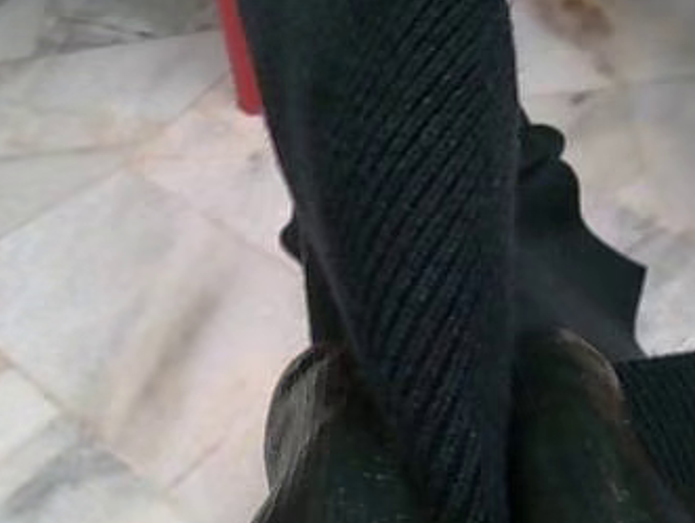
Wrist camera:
Input: What's the range from the camera to pixel [53, 15] (cm)? Round it. Reply in plain English.
Output: Pixel [53, 15] lies at roughly 144 centimetres from the camera.
Input: I'd like the distance from the camera to pixel [200, 467]. Measure in cm. Round it. Reply in plain English.
Output: Pixel [200, 467] has a depth from the camera of 93 centimetres.
Input: Checking: how far is pixel [17, 156] from my camera right now (cm)? Round it. Reply in plain English.
Output: Pixel [17, 156] lies at roughly 125 centimetres from the camera.
Input: Which has the larger depth value, pixel [114, 183] or pixel [345, 24]? Reply in plain English.
Output: Of pixel [114, 183] and pixel [345, 24], the one sitting further away is pixel [114, 183].
